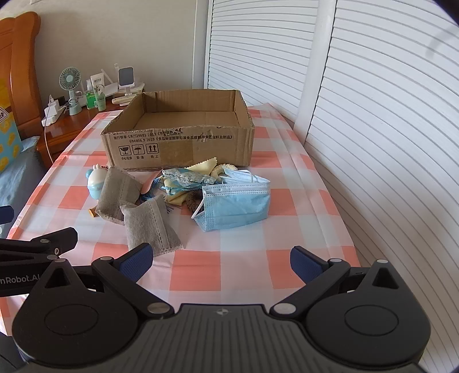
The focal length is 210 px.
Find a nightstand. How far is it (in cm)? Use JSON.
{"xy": [61, 132], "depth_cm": 59.0}
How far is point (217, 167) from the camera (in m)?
0.349
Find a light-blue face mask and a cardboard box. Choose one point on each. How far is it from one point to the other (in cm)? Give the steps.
Light-blue face mask: pixel (238, 202), depth ~ 26.9 cm
Cardboard box: pixel (196, 128), depth ~ 31.1 cm
Difference in the image plane ~ 12.5 cm
Depth difference = 31.1 - 26.9 = 4.2 cm
Distance = sqrt(difference in the image plane**2 + depth difference**2) = sqrt(12.5**2 + 4.2**2) = 13.2 cm
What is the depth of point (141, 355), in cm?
3.7
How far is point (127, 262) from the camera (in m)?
0.097
